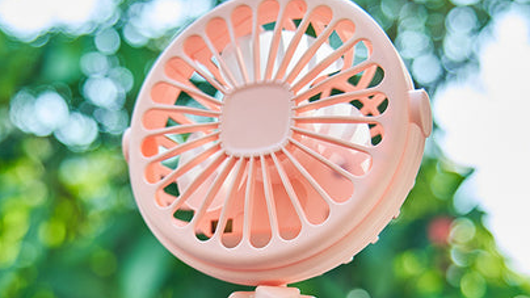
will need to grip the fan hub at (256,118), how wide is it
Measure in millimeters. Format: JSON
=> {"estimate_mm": 25}
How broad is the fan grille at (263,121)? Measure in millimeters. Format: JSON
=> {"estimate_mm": 93}
